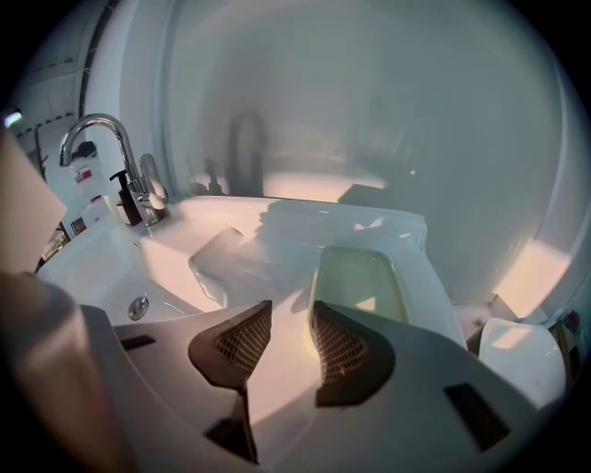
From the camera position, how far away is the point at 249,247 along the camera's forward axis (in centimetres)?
19.8

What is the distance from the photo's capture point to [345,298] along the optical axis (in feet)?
0.418

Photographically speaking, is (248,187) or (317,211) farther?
(248,187)

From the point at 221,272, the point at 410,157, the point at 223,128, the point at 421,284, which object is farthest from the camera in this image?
the point at 223,128

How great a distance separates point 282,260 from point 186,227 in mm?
196

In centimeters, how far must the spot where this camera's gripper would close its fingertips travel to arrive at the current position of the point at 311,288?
3.8

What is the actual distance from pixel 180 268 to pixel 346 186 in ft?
1.131

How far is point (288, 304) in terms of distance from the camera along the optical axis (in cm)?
12.6

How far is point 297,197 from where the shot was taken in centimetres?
33.1

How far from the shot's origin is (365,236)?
177 mm

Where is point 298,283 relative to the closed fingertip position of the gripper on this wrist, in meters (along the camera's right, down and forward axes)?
(0.010, 0.001, 0.038)

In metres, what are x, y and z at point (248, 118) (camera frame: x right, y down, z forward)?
(-0.111, -0.272, 0.267)

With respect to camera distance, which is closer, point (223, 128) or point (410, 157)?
point (410, 157)

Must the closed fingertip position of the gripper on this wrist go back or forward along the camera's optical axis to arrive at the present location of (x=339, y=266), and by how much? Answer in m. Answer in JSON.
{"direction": "forward", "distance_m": 0.054}

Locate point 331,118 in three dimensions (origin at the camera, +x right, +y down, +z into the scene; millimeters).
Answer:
(71, -230, 228)

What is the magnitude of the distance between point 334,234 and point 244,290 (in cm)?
13.3

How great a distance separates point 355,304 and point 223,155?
1.428 ft

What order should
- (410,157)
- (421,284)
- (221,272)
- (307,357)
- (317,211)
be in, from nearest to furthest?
(307,357) → (421,284) → (221,272) → (317,211) → (410,157)

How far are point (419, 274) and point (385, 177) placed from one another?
214 millimetres

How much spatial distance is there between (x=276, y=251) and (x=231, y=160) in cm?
30.4

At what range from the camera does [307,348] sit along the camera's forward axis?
0.092m

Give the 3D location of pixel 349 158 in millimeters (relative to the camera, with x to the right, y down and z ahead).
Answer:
(111, -155, 258)

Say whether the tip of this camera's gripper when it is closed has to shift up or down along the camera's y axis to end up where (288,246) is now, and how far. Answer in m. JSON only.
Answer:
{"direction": "up", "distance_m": 0.035}

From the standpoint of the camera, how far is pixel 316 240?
0.193m

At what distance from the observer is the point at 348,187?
11.30 inches

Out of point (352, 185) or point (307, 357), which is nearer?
point (307, 357)

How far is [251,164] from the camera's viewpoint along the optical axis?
1.064 ft
